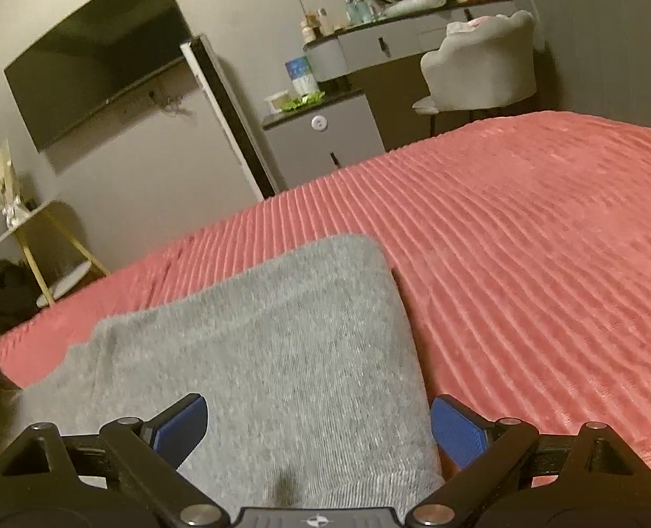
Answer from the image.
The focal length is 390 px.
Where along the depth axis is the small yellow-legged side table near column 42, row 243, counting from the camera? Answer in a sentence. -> It's 6.3 ft away.
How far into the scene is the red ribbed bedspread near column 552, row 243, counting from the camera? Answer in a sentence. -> Its depth is about 0.9 ft.
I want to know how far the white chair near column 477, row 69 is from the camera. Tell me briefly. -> 3.8 ft or so.
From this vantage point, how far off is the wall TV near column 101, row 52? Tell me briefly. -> Somewhere near 4.9 ft.
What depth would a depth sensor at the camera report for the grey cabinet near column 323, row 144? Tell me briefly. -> Roughly 4.8 ft.
